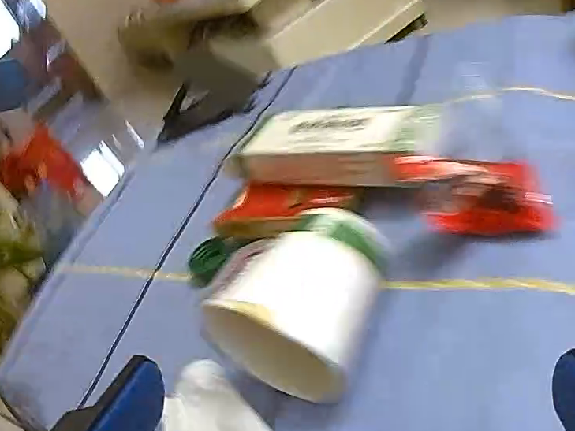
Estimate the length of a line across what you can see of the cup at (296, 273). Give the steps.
True size ≈ 8.6 cm
Edges: (258, 380), (319, 209)
Apparent size = √((319 − 258)² + (380 − 209)²) = 182 px
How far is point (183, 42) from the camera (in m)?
2.050
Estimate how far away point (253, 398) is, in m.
0.236
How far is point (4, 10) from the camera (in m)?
2.354
